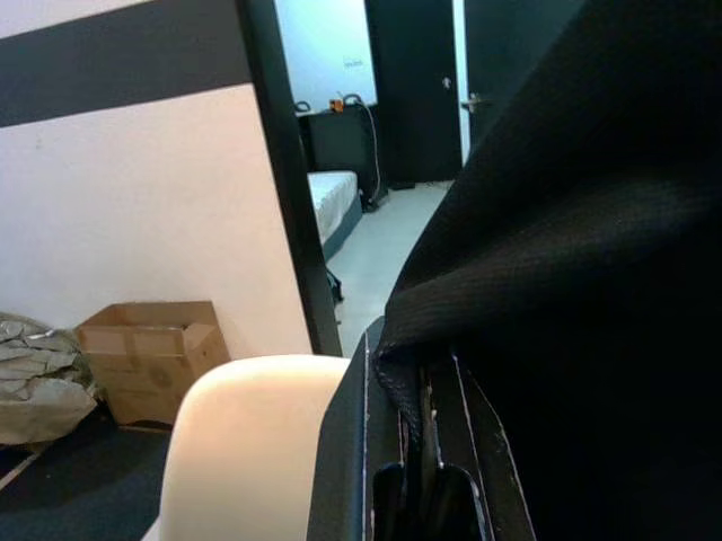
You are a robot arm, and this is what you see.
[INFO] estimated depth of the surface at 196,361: 127.7 centimetres
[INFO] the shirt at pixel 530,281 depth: 6.6 centimetres
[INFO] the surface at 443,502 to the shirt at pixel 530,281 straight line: 3.3 centimetres
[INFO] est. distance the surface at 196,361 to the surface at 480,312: 132.3 centimetres
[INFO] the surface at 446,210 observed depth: 7.6 centimetres
